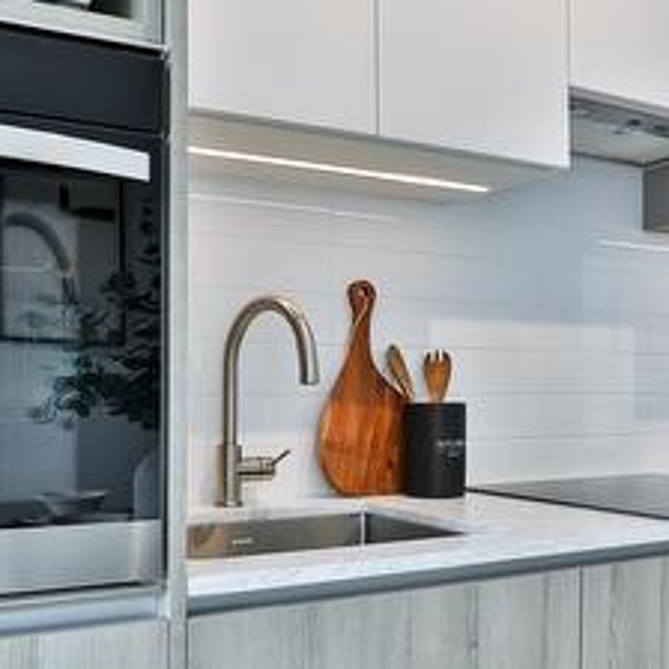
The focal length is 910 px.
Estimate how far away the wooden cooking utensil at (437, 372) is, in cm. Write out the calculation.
Edges: (436, 350), (440, 402)
Actual size ≈ 11.6 cm
Apparent size = sqrt((440 - 436)^2 + (402 - 350)^2) = 52 px
Distance = focal length * actual size / apparent size = 910 * 11.6 / 52 = 203.0 cm
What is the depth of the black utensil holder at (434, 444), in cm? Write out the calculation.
Edges: (434, 401), (434, 498)
Actual size ≈ 20.1 cm
Apparent size = 498 - 401 = 97 px
Distance = focal length * actual size / apparent size = 910 * 20.1 / 97 = 188.6 cm
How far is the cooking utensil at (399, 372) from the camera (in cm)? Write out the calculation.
Edges: (388, 346), (410, 401)
Actual size ≈ 13.2 cm
Apparent size = sqrt((410 - 388)^2 + (401 - 346)^2) = 59 px
Distance = focal length * actual size / apparent size = 910 * 13.2 / 59 = 203.6 cm
